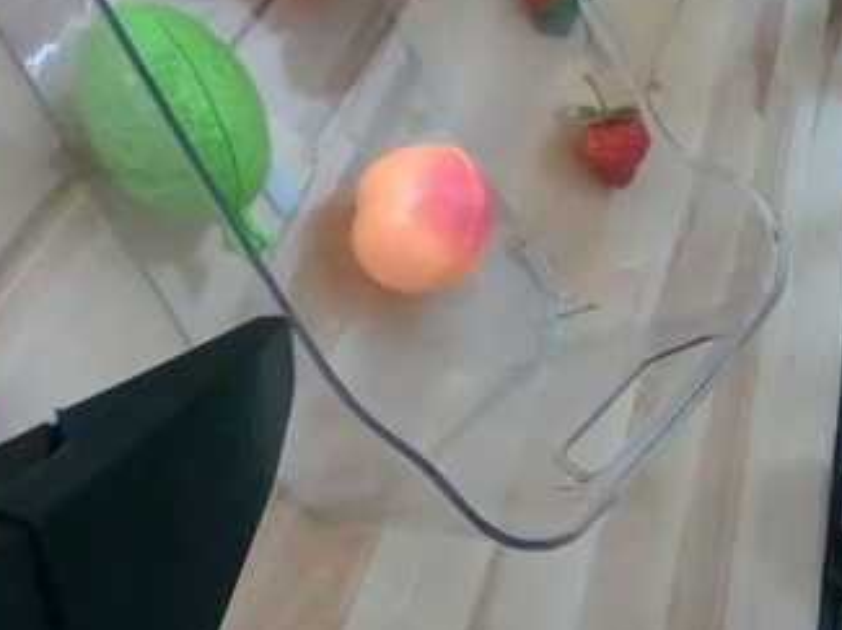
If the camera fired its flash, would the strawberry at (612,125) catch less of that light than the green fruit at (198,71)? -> yes
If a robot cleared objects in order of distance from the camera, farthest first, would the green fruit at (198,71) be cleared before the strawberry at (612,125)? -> no
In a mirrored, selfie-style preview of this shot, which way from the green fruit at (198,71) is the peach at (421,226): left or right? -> left
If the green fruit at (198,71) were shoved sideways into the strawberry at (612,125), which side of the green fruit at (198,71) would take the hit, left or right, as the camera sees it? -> right
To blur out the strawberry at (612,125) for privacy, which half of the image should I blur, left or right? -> right
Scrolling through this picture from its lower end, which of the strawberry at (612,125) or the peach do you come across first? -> the peach
